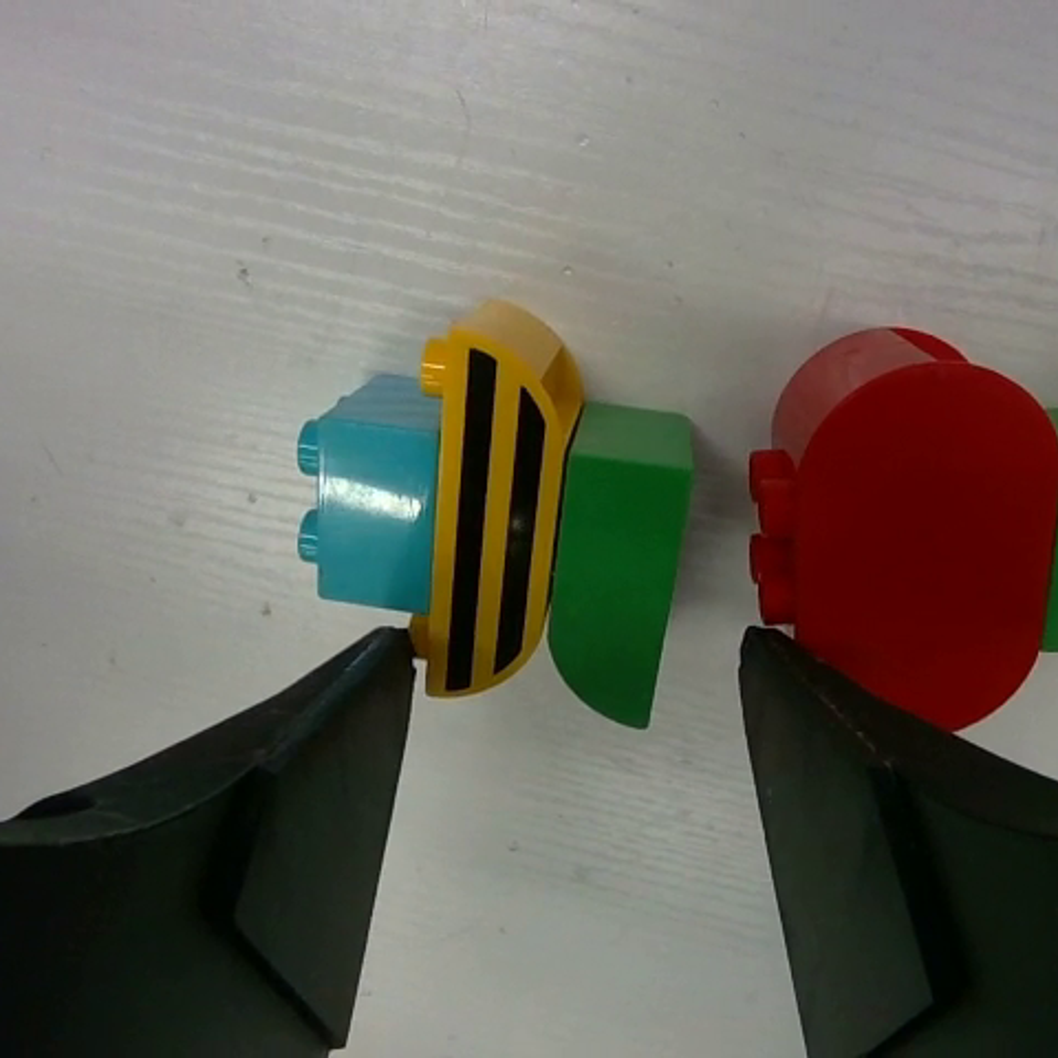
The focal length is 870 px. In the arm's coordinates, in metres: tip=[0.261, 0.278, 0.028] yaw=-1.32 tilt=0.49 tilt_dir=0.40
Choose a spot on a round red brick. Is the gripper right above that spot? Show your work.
Round red brick: pixel (922, 554)
Going straight down, the gripper lands at: (572, 647)
Offset right in the picture ≈ 0.054 m
Offset up in the picture ≈ 0.021 m
Picture right, in the arm's axes = (cos(yaw), sin(yaw)) = (cos(-1.32), sin(-1.32)) = (0.248, -0.969)
Picture up, in the arm's axes = (-sin(yaw), cos(yaw)) = (0.969, 0.248)
Move = offset right · picture right + offset up · picture up = 0.054 · (0.248, -0.969) + 0.021 · (0.969, 0.248) = (0.034, -0.047) m
New position = tip + move = (0.261, 0.278) + (0.034, -0.047) = (0.295, 0.231) m
Distance to move = √(0.034² + (-0.047)²) = 0.058 m
Lined up (within 0.02 m)? 0.058 ≥ 0.02, so no
